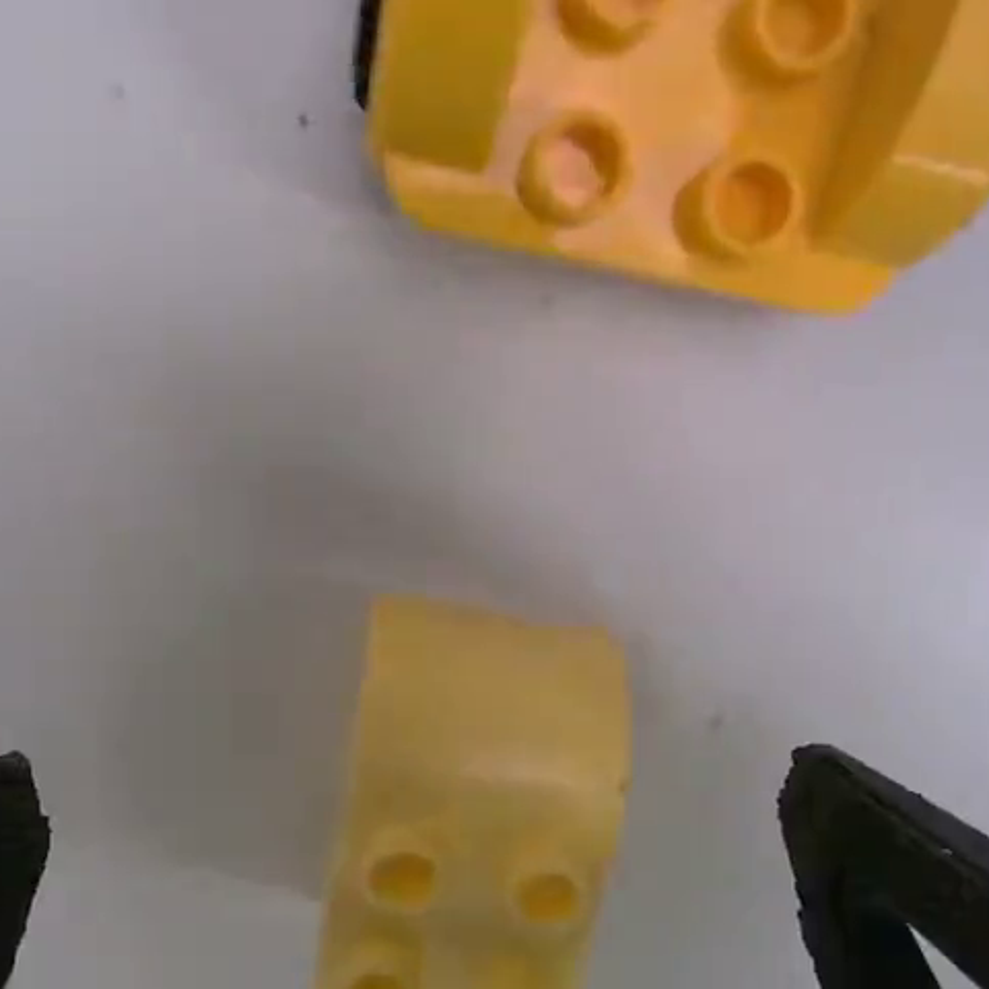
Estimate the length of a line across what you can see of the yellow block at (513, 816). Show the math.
Actual size ≈ 2.9 cm
Edge pixels: (347, 790), (618, 833)
Size in pixels = √((618 − 347)² + (833 − 790)²) = 274 px
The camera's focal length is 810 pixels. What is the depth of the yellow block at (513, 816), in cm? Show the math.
Depth = focal length × actual size ÷ size in pixels = 810 × 2.9 ÷ 274 = 8.6 cm
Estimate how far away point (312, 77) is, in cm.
9.4
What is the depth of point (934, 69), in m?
0.065
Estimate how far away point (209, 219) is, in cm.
9.8
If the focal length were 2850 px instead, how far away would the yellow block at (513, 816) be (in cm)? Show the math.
Depth = focal length × actual size ÷ size in pixels = 2850 × 2.9 ÷ 274 = 30.2 cm
